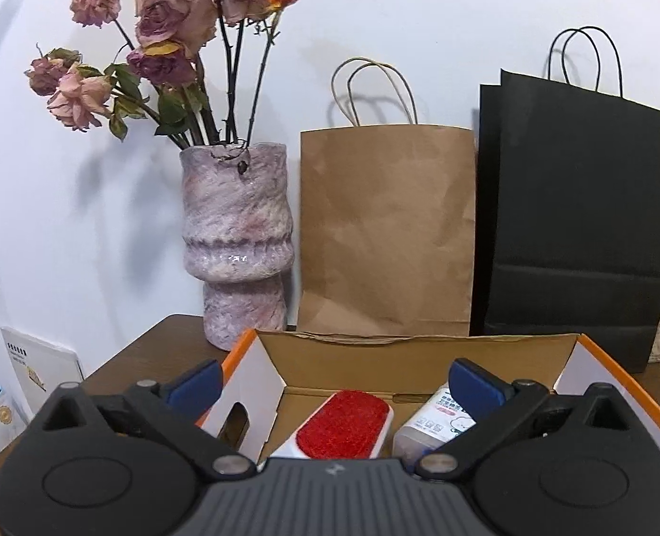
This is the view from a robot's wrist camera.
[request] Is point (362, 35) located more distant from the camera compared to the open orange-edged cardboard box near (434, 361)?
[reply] Yep
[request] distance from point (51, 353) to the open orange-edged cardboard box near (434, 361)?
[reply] About 87.5 cm
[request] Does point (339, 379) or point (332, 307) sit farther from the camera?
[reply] Point (332, 307)
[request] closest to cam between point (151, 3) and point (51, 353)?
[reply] Point (151, 3)
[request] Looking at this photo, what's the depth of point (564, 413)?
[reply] About 7.6 cm
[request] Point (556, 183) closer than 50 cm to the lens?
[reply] Yep
